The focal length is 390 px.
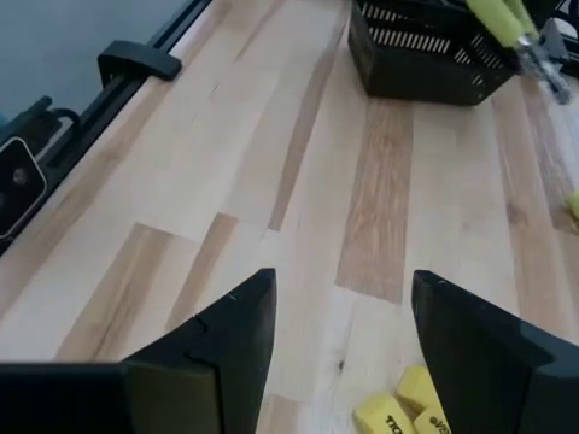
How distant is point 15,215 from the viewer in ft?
0.72

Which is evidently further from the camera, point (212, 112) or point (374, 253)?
point (212, 112)

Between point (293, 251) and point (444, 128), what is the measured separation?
21.6 cm

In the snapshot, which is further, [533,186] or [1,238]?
[533,186]

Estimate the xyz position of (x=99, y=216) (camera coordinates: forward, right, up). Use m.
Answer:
(0.247, -0.117, 0.000)

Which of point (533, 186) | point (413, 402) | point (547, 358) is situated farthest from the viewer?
point (533, 186)

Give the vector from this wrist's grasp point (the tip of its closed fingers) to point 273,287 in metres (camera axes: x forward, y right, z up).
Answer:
(-0.012, -0.020, 0.002)

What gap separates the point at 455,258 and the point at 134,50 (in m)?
0.31

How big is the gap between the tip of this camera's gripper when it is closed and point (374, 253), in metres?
0.17

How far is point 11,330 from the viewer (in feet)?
0.66

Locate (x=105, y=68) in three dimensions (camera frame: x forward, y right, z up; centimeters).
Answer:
(33.3, -15.3, 12.4)

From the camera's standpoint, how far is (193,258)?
0.796 ft

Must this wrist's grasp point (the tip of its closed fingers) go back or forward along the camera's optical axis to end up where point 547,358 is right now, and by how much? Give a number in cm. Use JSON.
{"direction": "back", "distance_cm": 5.0}

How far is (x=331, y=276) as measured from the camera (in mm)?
254

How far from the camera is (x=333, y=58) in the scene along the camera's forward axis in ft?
1.33

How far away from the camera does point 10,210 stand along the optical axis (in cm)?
21.4

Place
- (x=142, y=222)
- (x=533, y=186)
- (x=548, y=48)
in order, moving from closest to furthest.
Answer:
(x=142, y=222), (x=533, y=186), (x=548, y=48)

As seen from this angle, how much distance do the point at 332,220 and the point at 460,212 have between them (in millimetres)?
112

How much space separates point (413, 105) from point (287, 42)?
14.3 centimetres

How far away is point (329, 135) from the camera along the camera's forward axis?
1.096 feet

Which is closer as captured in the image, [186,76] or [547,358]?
[547,358]

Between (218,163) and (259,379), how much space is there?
8.73 inches

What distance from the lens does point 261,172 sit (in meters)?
0.29

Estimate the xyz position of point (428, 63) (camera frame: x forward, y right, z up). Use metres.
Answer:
(0.348, 0.126, 0.139)

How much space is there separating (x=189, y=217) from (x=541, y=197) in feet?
1.00

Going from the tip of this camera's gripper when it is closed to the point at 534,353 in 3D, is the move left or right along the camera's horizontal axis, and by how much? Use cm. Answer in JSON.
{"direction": "right", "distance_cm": 2.3}

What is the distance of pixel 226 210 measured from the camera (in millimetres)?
269
